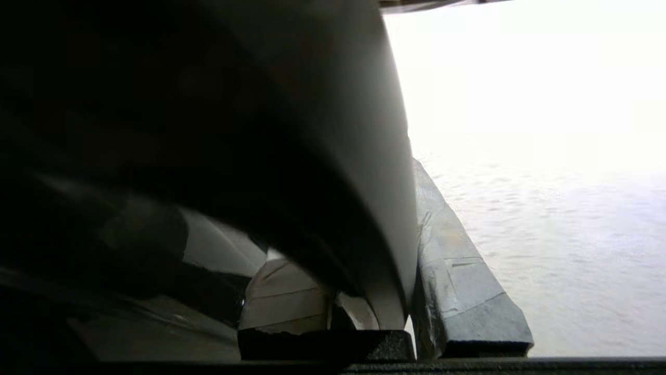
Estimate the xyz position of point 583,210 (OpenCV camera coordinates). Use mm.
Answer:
(217, 18, 290)

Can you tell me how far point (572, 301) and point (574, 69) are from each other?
253mm

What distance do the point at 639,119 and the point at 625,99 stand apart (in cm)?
2.7

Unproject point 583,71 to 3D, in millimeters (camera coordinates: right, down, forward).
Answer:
(268, -128, 358)

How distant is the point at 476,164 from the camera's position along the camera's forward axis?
0.329 meters

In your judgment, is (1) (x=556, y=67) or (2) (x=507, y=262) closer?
(2) (x=507, y=262)

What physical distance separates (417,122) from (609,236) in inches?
7.84

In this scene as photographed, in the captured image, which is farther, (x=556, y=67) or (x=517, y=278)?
(x=556, y=67)

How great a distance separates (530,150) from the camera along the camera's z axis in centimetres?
32.6

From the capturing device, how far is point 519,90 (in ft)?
1.188

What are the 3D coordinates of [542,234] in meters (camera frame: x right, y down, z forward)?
(0.179, 0.038, 0.287)

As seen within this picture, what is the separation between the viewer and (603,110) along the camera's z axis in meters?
0.332

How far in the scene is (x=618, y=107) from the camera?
331 millimetres

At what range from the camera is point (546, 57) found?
377mm

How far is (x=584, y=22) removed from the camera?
389mm

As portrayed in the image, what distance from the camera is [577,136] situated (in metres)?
0.324

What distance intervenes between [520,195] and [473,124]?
0.297 ft

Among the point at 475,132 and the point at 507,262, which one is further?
the point at 475,132

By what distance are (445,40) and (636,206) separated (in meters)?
0.269

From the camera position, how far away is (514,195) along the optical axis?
307 mm

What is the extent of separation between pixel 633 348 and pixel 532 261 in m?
0.083
